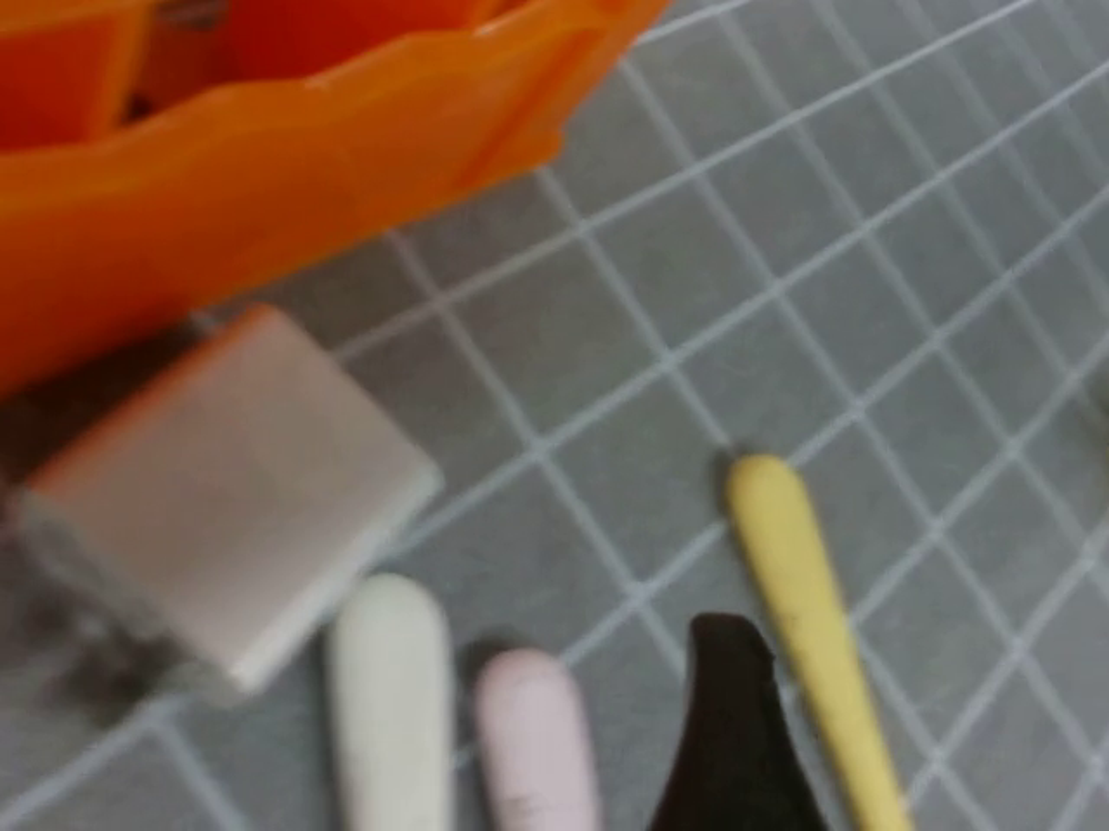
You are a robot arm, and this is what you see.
To pick up the white block @ (227, 494), how wide is it across (cm)?
roughly 5.7 cm
What's the 3D distance the yellow knife @ (806, 591) to the white block @ (227, 494) (cm)?
roughly 16.7 cm
